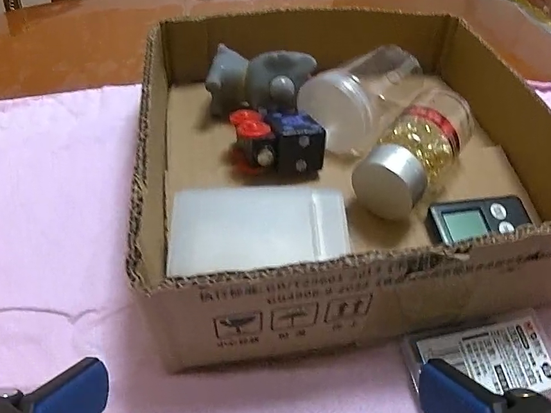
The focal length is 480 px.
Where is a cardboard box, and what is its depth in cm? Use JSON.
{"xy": [396, 282], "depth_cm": 19.4}
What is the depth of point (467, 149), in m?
0.32
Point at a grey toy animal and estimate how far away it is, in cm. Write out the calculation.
Position in the image: (268, 83)
Edge pixels: (205, 80), (299, 88)
Apparent size = √((299 − 205)² + (88 − 80)²) = 94 px
Actual size ≈ 6.2 cm
Distance from the camera = focal length × actual size / apparent size = 480 × 6.2 / 94 = 31.7 cm
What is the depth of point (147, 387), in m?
0.22
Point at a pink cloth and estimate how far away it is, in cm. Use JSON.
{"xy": [4, 282], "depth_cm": 25.6}
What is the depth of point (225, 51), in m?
0.32
